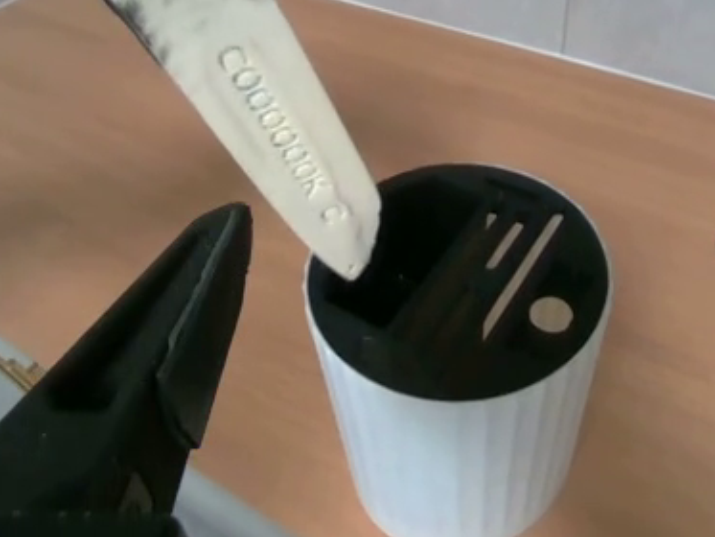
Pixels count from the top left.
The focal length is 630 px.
Relative to the camera, the spot at (560, 175) sits at a depth of 24 in.
Along the camera's viewing axis, the spot at (591, 417) is 18 in out.
The distance from the camera to the spot at (365, 39) exceeds that to the spot at (683, 217) by 10 in.
The camera is separated from the spot at (271, 340) by 21 in.
Relative to the camera, the spot at (639, 198) sits at a depth of 23 in.
The picture puts the spot at (384, 413) at a depth of 11 in.
The distance from the spot at (683, 217) to the spot at (365, 39) is 18 in.
